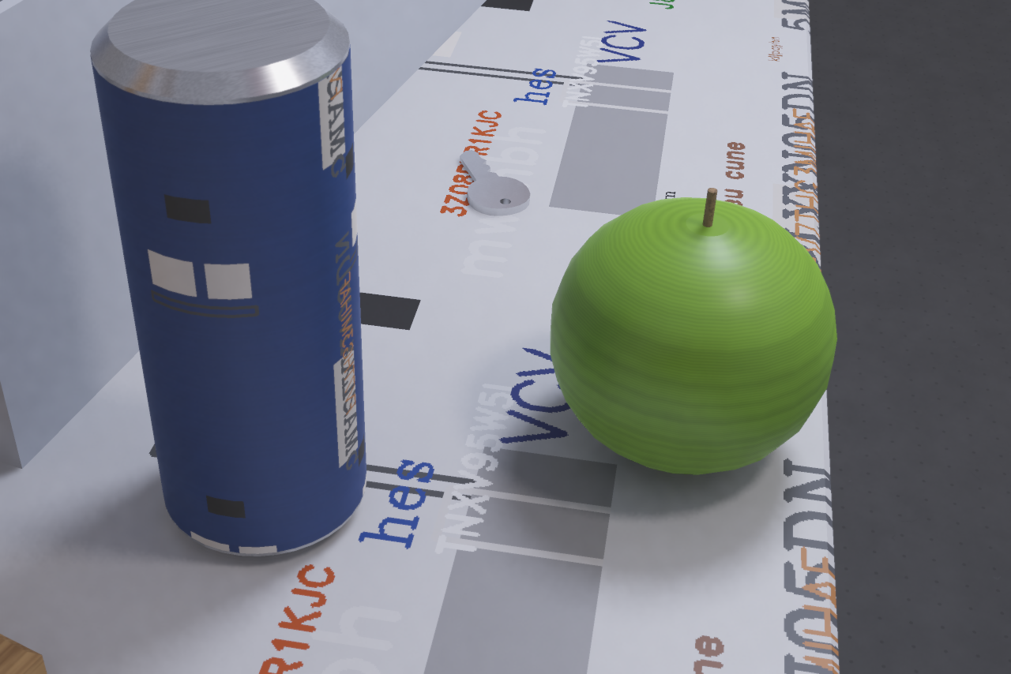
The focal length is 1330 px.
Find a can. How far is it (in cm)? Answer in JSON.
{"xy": [241, 260], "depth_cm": 27.8}
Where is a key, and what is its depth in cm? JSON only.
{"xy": [493, 189], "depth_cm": 48.0}
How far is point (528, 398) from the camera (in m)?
0.390
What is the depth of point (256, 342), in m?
0.291
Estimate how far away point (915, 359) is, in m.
1.418
